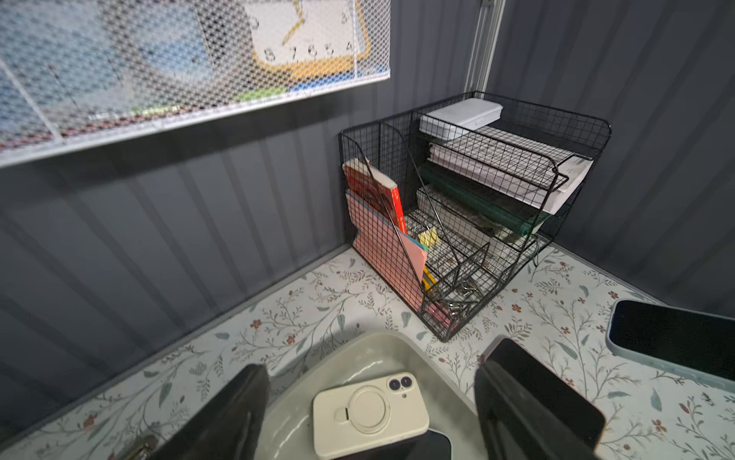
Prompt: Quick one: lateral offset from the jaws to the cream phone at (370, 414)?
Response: Right 0.2 inches

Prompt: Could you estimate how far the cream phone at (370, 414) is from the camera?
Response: 13.5 inches

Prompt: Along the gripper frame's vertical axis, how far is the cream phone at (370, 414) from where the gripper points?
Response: Down 10.7 inches

